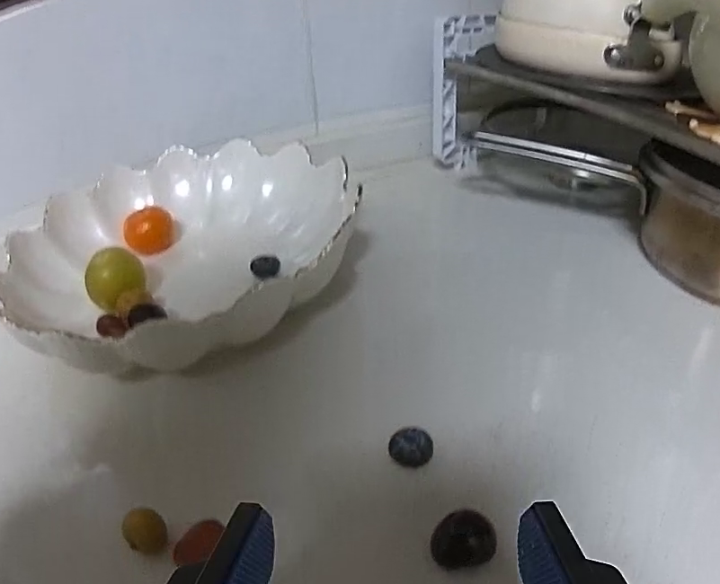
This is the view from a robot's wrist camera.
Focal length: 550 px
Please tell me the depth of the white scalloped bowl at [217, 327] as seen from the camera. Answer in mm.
300 mm

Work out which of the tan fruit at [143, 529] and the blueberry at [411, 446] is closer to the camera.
the tan fruit

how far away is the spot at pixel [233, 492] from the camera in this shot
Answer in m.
0.266 m

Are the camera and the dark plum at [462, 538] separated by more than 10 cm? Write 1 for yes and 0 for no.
1

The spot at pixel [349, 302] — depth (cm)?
39.6 cm

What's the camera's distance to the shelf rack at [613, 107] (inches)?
14.5 in

